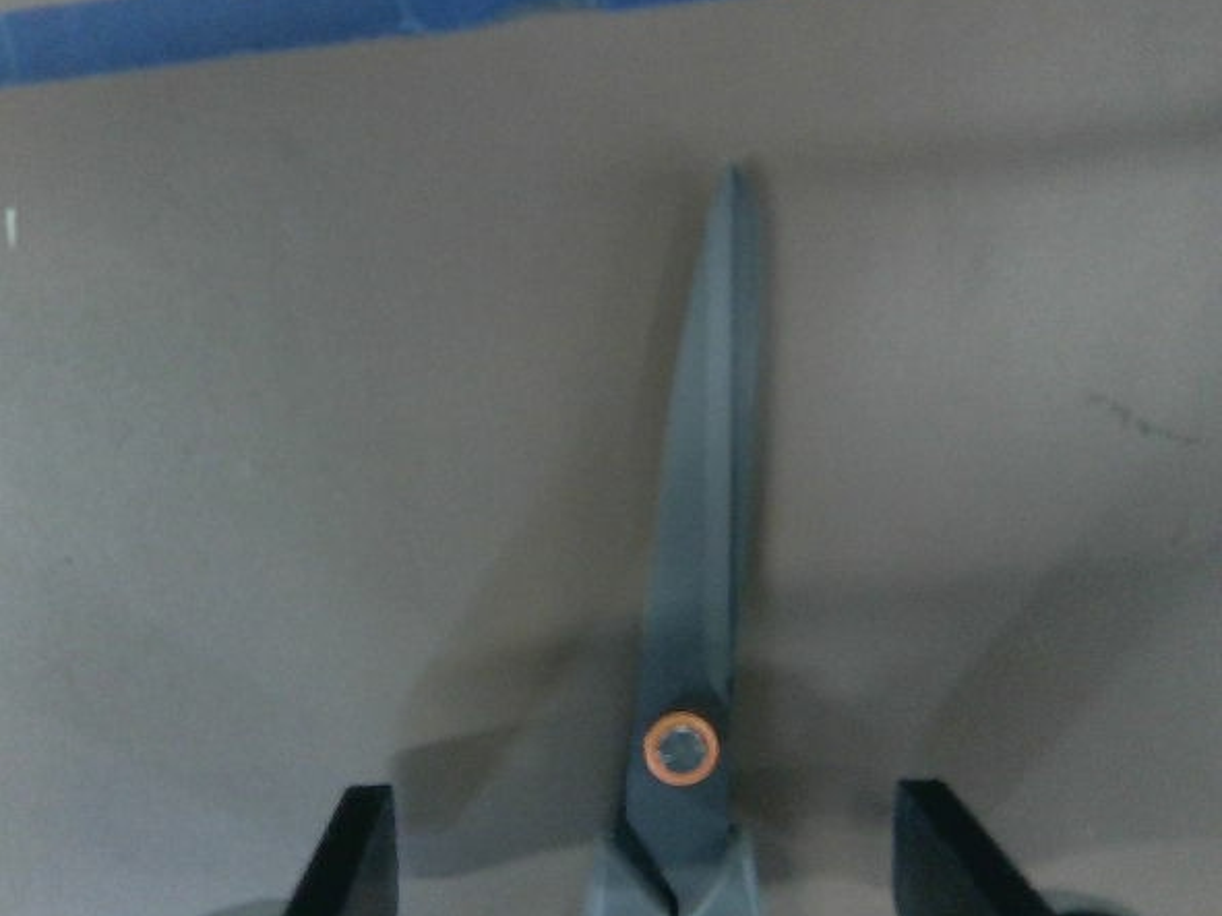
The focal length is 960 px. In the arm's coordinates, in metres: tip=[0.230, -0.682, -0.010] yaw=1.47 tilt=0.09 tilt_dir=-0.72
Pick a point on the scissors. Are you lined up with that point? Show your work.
Scissors: at (697, 635)
Spot straight below the gripper: (639, 817)
Error right in the image ≈ 0.008 m
Error up in the image ≈ 0.037 m
Image right, in the arm's axes = (cos(yaw), sin(yaw)) = (cos(1.47), sin(1.47)) = (0.101, 0.995)
Image up, in the arm's axes = (-sin(yaw), cos(yaw)) = (-0.995, 0.101)
Move = error right × image right + error up × image up = 0.008 × (0.101, 0.995) + 0.037 × (-0.995, 0.101) = (-0.036, 0.012) m
New position = tip + move = (0.230, -0.682) + (-0.036, 0.012) = (0.194, -0.670) m
Length of the move = √((-0.036)² + 0.012²) = 0.038 m
Lined up (within 0.02 m)? 0.038 ≥ 0.02, so no
